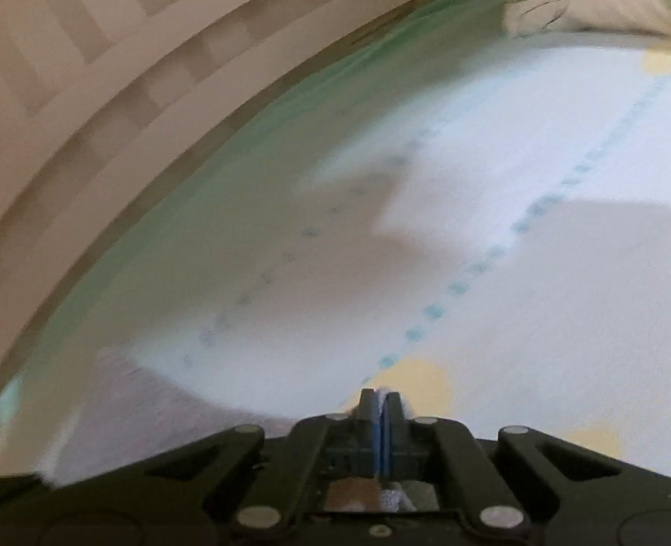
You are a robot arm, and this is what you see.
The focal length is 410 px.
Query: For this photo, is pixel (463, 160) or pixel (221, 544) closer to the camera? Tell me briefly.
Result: Comparing pixel (463, 160) with pixel (221, 544), the nearer to the camera is pixel (221, 544).
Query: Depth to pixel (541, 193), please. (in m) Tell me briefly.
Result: Looking through the camera, pixel (541, 193) is about 0.232 m away.
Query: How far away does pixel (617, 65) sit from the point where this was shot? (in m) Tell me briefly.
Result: Measured from the camera, pixel (617, 65) is 0.273 m away.
